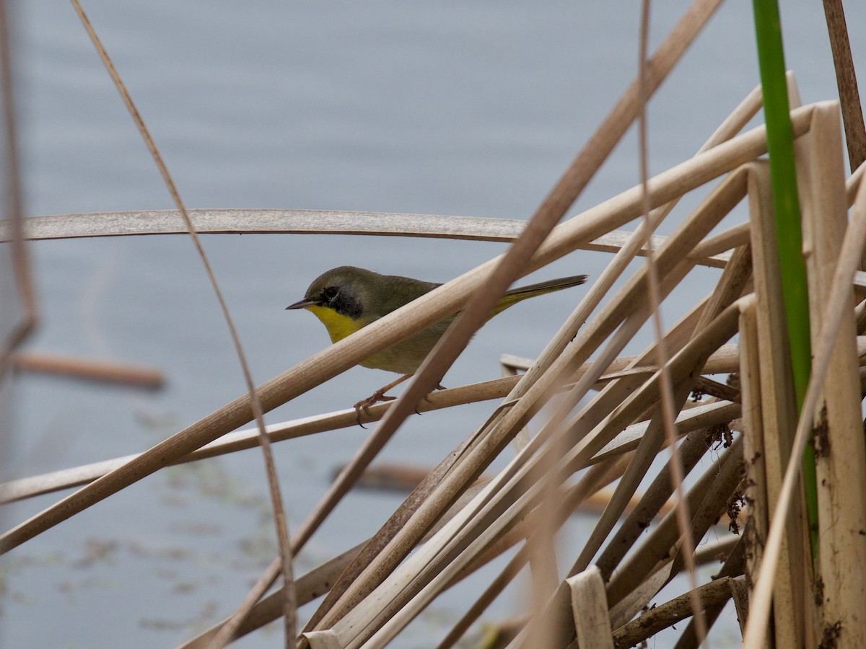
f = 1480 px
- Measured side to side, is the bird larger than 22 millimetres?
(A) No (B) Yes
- B
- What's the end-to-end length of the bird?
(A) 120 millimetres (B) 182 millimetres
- A
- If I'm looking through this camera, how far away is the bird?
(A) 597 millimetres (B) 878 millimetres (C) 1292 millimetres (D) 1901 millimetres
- A
